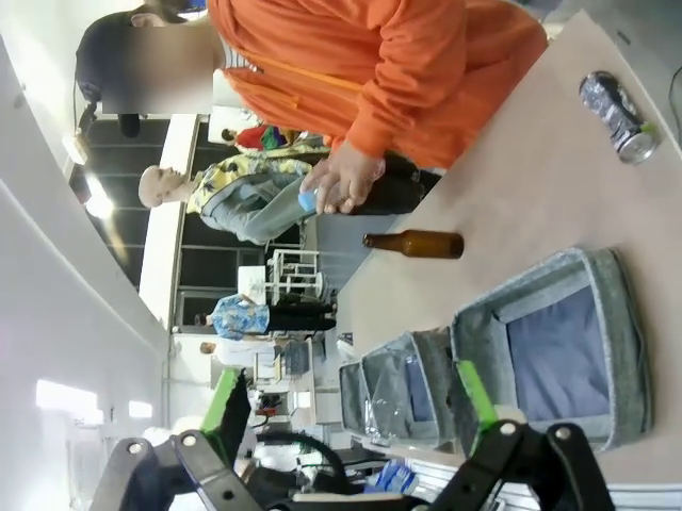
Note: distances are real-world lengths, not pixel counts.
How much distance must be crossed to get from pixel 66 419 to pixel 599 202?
314.2 cm

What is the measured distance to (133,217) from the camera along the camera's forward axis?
584.4 cm

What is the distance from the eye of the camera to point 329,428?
2.415 m

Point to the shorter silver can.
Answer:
[617,101]

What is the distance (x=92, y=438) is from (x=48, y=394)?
0.815 metres

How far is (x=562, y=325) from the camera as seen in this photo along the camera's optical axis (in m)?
0.450

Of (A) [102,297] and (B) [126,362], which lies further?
(B) [126,362]

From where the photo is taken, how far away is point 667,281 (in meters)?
0.297

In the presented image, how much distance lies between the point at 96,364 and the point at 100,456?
0.831m

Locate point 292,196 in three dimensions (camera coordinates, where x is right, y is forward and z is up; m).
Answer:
(-0.168, 1.291, 0.226)

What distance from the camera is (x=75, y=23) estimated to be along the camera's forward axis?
3.214 meters

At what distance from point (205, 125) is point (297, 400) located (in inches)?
252.91

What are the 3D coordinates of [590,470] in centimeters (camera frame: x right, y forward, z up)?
(6.2, 7.1, -5.2)

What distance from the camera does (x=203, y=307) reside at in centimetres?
585.9

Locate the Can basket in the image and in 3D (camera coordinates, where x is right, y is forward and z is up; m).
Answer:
(623,352), at (0.283, 0.303, -0.091)

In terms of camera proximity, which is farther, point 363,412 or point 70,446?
point 70,446

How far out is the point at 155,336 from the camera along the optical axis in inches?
196.73

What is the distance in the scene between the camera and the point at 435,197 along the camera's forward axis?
814 mm
